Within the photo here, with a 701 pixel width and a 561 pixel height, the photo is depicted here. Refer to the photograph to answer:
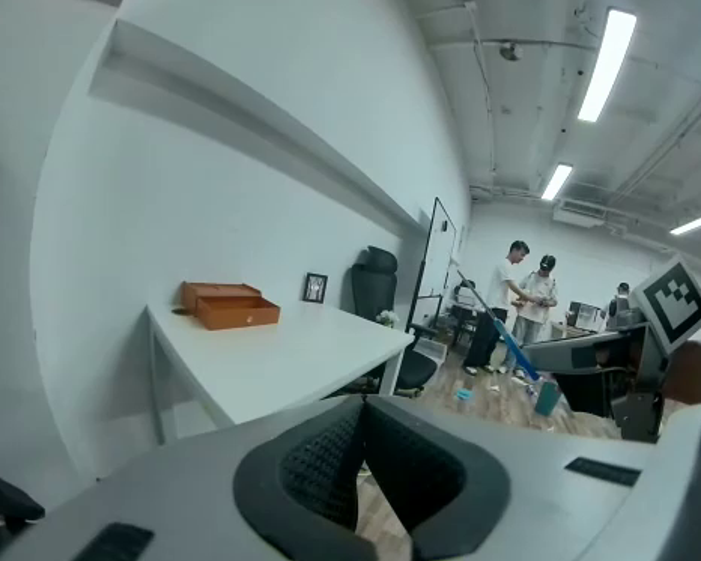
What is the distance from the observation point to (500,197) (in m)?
4.669

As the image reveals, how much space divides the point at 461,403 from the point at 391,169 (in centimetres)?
223.9

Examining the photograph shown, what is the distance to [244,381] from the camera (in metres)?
0.414

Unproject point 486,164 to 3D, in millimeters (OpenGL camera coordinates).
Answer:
(2560, 2233, -3650)

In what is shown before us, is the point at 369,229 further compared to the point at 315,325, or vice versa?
the point at 369,229

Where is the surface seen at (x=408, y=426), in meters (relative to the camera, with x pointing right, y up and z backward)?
(0.021, -0.055, -0.074)

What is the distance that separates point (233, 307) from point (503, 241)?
571.5 centimetres

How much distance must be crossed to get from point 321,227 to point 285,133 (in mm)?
544

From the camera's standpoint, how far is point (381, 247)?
1956 millimetres

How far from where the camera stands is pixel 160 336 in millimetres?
540

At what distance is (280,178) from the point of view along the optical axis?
998mm

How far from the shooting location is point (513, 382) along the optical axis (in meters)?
2.581

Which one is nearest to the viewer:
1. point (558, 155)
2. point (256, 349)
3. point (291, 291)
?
point (256, 349)

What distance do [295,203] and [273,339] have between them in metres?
0.727

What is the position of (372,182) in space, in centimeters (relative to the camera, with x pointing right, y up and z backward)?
(13.2, 61.1, -135.0)

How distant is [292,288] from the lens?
1.211 m

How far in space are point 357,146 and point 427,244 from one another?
1192 mm

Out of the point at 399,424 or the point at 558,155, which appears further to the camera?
the point at 558,155

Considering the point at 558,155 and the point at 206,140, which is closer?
the point at 206,140

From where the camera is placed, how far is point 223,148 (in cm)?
74.7

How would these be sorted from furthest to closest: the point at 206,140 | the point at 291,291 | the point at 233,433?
1. the point at 291,291
2. the point at 206,140
3. the point at 233,433

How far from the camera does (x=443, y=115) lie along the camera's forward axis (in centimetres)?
225.9

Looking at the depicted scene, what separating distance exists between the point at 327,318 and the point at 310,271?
0.370 metres
